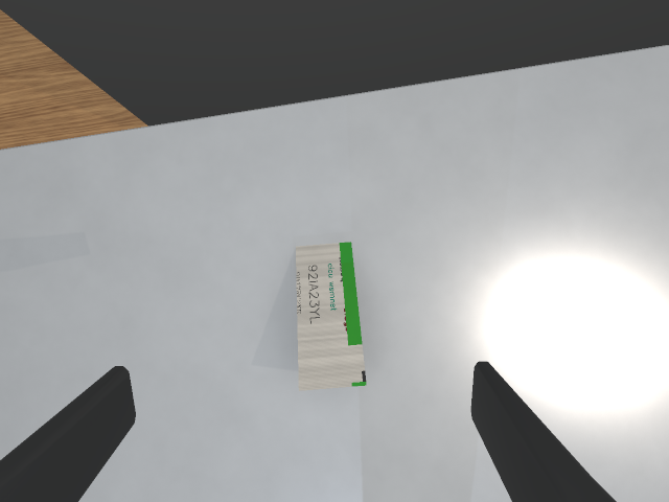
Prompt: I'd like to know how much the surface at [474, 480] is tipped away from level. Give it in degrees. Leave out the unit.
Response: 0

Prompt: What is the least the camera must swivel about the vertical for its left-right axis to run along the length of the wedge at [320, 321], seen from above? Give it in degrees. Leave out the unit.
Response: 85

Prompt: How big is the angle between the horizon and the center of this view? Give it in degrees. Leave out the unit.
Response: 86

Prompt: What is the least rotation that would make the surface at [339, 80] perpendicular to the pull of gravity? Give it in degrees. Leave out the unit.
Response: 90

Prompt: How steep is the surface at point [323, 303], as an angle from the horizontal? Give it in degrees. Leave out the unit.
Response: 28

